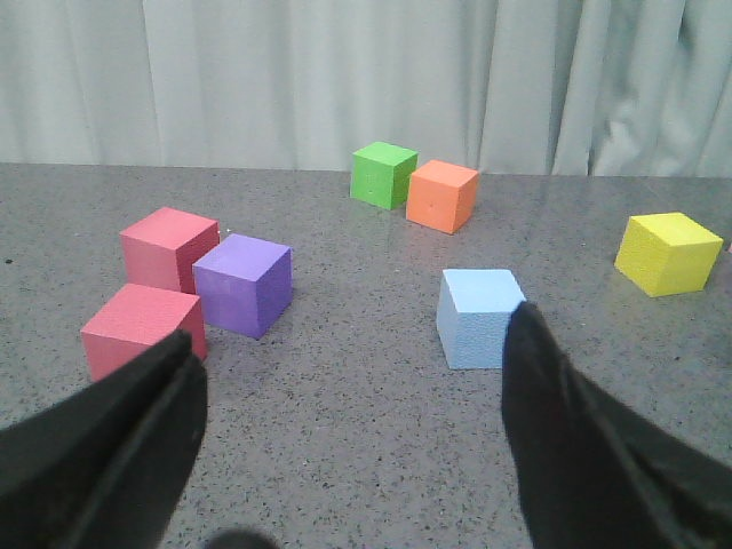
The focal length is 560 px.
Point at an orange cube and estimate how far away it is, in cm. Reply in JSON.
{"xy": [443, 189], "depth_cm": 62.9}
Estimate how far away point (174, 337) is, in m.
0.100
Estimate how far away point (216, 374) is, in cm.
44.1
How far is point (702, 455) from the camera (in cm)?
7.4
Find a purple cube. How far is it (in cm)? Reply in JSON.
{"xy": [243, 277], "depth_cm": 45.2}
